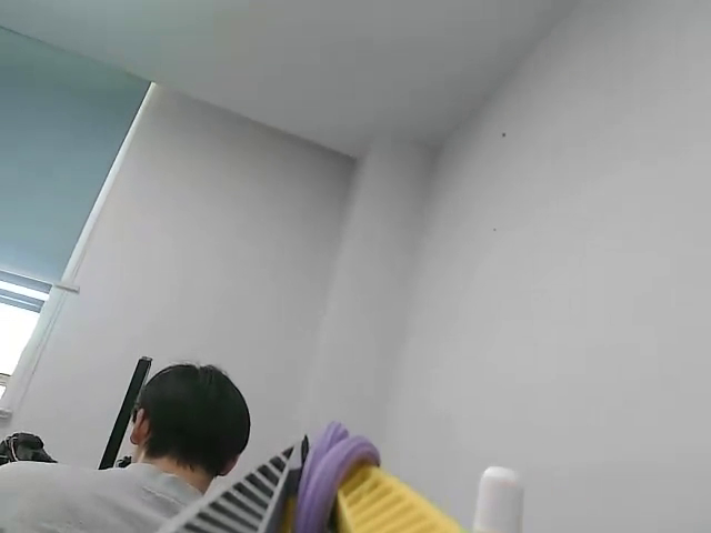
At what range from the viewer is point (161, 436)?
2.344ft

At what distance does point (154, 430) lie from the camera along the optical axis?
718 mm

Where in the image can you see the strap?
[330,470]

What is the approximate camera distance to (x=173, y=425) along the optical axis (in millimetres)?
720
